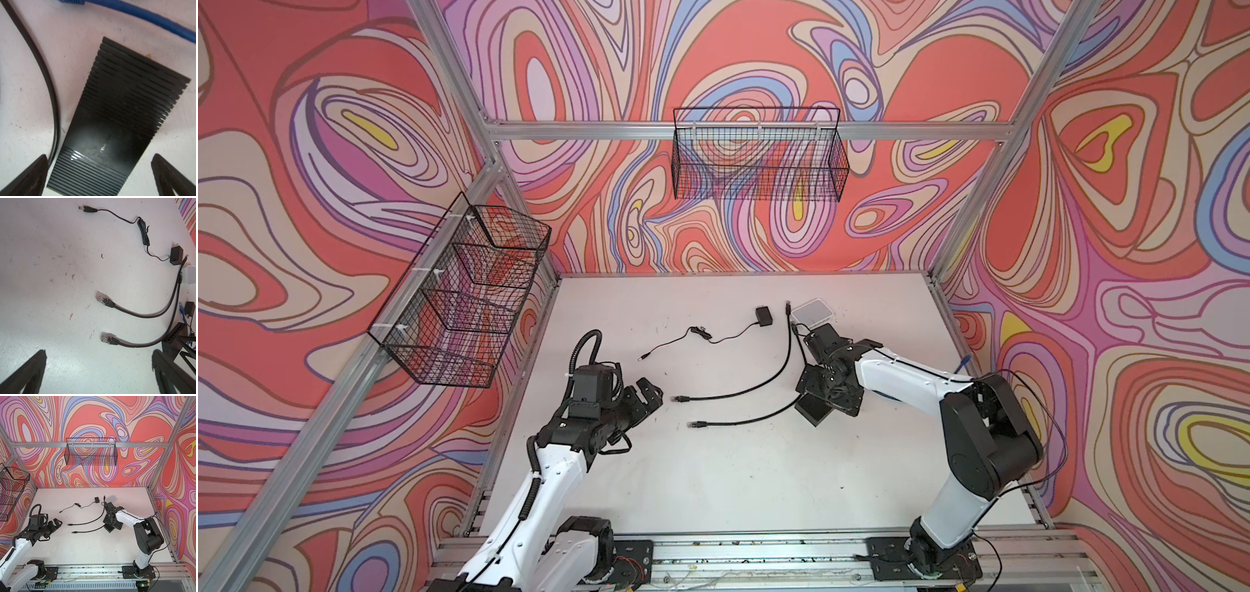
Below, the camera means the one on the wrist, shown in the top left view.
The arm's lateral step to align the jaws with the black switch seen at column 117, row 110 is 1.6 centimeters right.
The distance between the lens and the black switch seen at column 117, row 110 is 8.6 centimeters.
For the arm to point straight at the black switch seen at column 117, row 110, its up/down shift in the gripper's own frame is 4.0 centimeters up.
